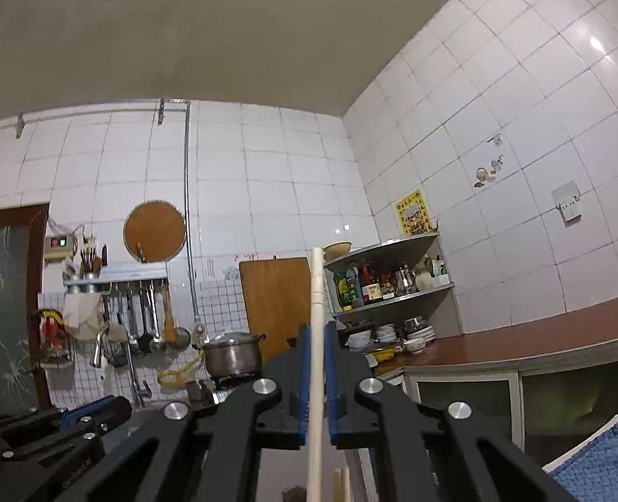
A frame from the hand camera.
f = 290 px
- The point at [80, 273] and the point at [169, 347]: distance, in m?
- around 0.607m
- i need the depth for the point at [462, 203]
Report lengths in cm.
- around 145.9cm
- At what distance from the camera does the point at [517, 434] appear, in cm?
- around 62.5cm
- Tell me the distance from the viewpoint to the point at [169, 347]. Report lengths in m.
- around 1.221m
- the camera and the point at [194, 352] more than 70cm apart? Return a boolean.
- true
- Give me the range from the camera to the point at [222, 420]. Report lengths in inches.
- around 2.4in
